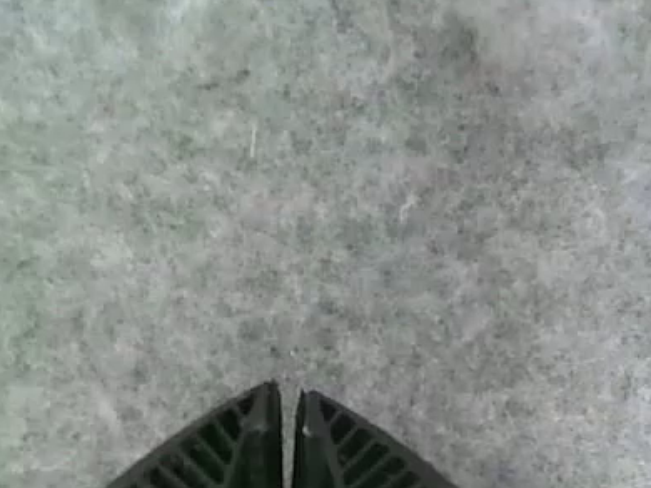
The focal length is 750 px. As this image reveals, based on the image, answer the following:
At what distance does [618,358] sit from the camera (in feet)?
0.468

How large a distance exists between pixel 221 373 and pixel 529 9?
0.300 feet

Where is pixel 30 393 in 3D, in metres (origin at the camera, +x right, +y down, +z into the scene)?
(-0.050, 0.026, 0.129)

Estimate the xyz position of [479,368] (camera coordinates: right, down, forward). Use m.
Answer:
(0.029, 0.023, 0.139)

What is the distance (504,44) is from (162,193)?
71 mm

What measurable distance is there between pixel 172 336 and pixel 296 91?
0.050m

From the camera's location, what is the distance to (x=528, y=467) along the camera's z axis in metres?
0.138

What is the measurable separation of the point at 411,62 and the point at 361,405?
65mm

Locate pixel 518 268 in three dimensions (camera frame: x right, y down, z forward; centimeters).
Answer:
(3.7, 0.5, 14.2)

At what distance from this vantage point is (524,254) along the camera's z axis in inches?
5.61

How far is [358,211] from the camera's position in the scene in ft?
0.458

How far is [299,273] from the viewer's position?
137mm

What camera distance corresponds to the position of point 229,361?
133 mm

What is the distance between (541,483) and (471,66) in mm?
80

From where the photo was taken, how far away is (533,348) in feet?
0.462

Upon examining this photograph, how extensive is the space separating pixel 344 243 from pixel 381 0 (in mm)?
47

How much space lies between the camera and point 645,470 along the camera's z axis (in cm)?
14.0

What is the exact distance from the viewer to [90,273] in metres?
0.133
